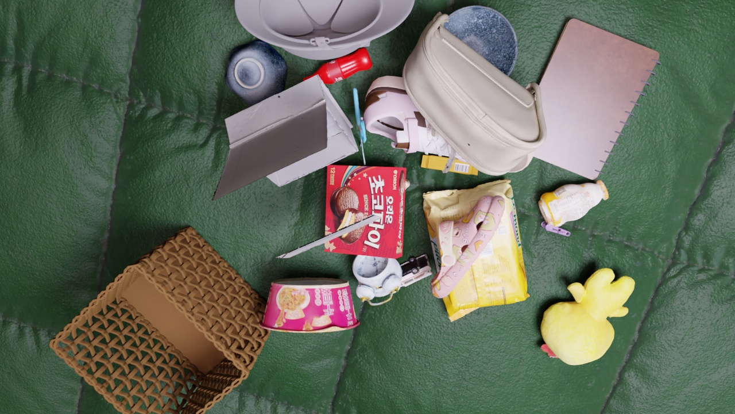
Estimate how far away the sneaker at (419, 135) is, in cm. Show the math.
Edges: (370, 85), (520, 171)
Physical size across the line of sight ≈ 27.8 cm
Size in the image = √((520 - 370)² + (171 - 85)²) = 173 px
Focal length ≈ 530 px
Depth = focal length × physical size / size in the image = 530 × 27.8 / 173 = 85.2 cm
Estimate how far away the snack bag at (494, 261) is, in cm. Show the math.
Edges: (463, 189), (487, 306)
Physical size across the line of sight ≈ 21.3 cm
Size in the image = √((487 - 463)² + (306 - 189)²) = 119 px
Depth = focal length × physical size / size in the image = 530 × 21.3 / 119 = 94.9 cm
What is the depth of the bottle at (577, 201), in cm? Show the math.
Edges: (541, 214), (607, 188)
Physical size across the line of sight ≈ 12.1 cm
Size in the image = √((607 - 541)² + (214 - 188)²) = 71 px
Depth = focal length × physical size / size in the image = 530 × 12.1 / 71 = 90.3 cm
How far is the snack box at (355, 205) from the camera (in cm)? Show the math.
Edges: (366, 166), (366, 255)
Physical size across the line of sight ≈ 15.6 cm
Size in the image = 255 - 166 = 89 px
Depth = focal length × physical size / size in the image = 530 × 15.6 / 89 = 92.9 cm
